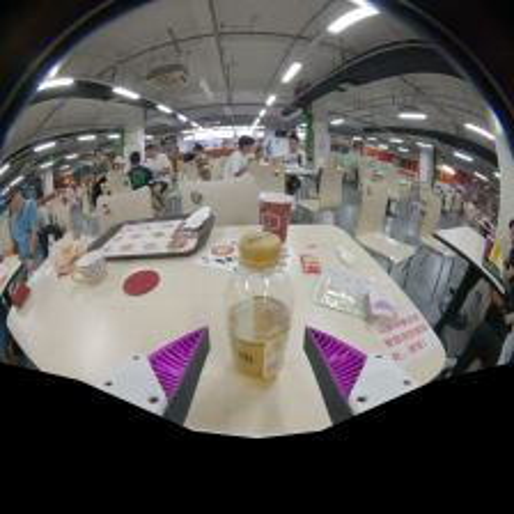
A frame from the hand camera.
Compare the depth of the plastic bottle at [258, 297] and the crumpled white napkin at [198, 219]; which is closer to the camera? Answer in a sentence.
The nearer to the camera, of the plastic bottle at [258, 297] and the crumpled white napkin at [198, 219], is the plastic bottle.
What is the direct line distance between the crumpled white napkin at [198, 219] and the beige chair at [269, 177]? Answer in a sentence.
Taking depth into account, the crumpled white napkin at [198, 219] and the beige chair at [269, 177] are 125.5 cm apart.
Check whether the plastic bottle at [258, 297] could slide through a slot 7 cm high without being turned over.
No
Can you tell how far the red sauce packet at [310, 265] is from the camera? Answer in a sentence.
The distance from the camera to the red sauce packet at [310, 265] is 44.6 cm.
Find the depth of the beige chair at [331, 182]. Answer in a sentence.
The distance from the camera to the beige chair at [331, 182] is 180.1 cm.
